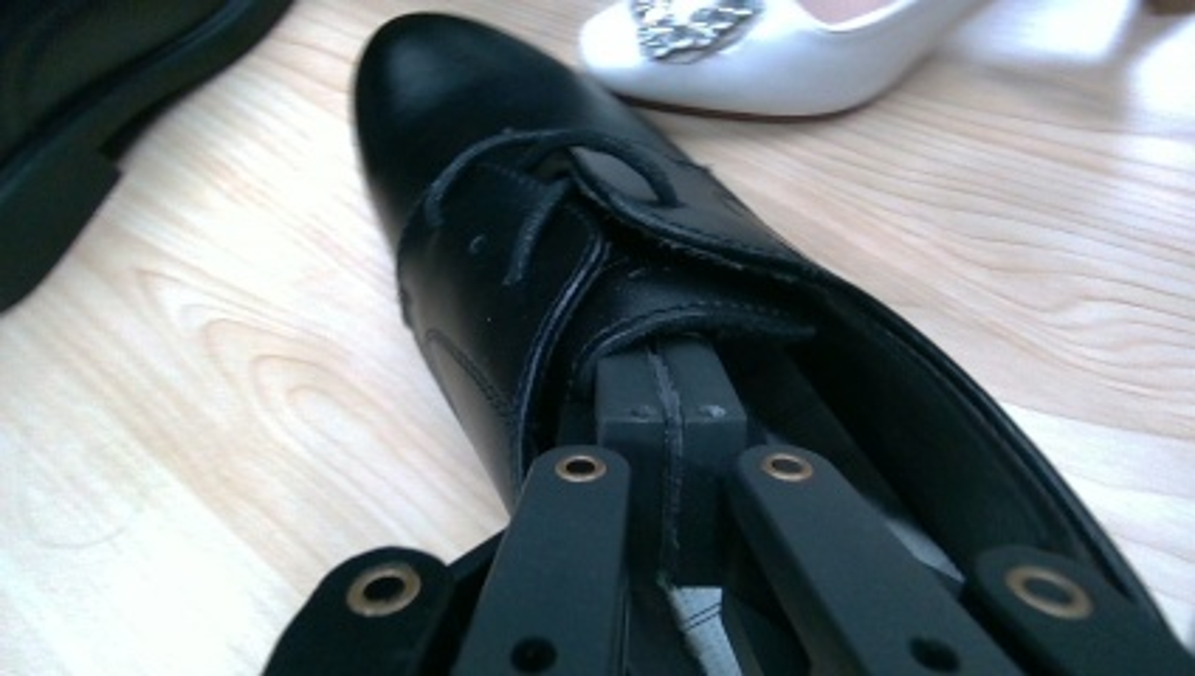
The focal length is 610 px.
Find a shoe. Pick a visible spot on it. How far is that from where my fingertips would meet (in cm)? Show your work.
Where the fingertips would meet: at (644, 384), depth ≈ 11.2 cm
Shoe: at (748, 60), depth ≈ 19.8 cm
Forward = object depth - fingertip depth = 19.8 - 11.2 = 8.6 cm
Right of the fingertips ≈ 4.1 cm
Down from the fingertips ≈ -9.9 cm
Straight-line distance = sqrt(forward^2 + right^2 + down^2) = sqrt(8.6^2 + 4.1^2 + (-9.9)^2) = 13.7 cm
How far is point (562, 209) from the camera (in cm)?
12.9
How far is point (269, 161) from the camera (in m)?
0.261
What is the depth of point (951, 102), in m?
0.212
